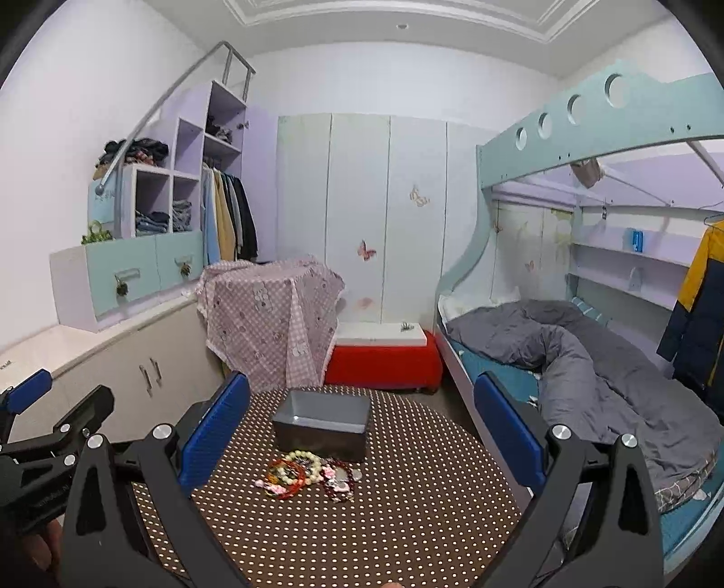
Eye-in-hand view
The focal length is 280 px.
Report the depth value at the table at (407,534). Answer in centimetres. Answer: 24.3 cm.
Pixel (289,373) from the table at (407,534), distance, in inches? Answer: 37.9 in.
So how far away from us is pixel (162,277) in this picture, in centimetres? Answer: 96.9 cm.
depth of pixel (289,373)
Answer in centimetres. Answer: 113.5 cm.
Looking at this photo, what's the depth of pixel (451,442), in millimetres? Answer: 411 mm.
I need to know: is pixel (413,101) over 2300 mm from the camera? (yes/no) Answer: No.
